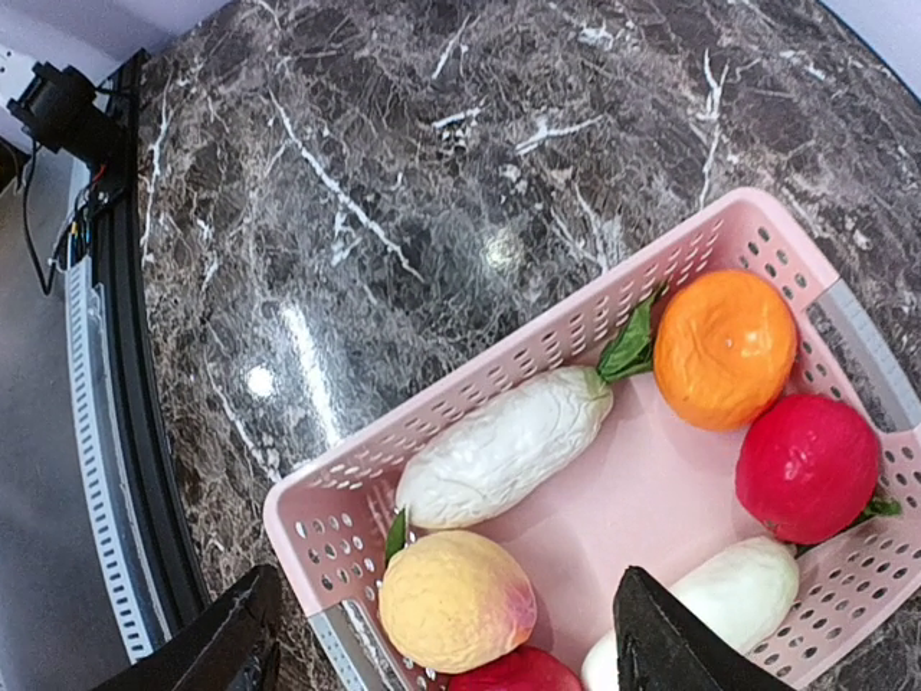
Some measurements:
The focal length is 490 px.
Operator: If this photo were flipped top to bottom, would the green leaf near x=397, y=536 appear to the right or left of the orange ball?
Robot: Left
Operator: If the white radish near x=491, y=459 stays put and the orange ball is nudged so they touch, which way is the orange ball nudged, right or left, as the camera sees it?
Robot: Left
